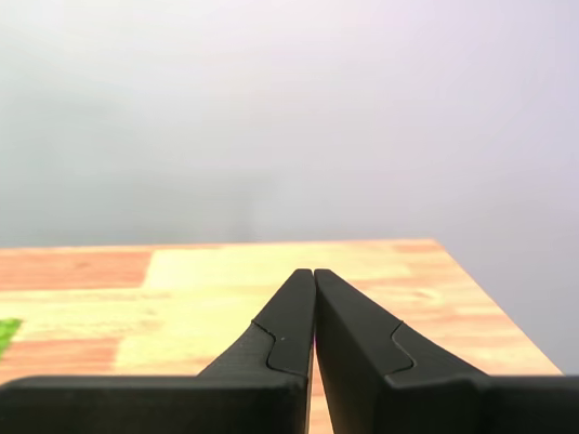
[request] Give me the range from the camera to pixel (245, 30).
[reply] around 91.0 centimetres
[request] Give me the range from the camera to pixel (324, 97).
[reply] around 98.7 centimetres
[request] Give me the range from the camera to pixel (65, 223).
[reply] around 104.5 centimetres
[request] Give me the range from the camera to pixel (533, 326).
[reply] around 132.9 centimetres
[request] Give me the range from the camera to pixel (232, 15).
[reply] around 89.5 centimetres
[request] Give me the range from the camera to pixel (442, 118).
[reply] around 103.4 centimetres
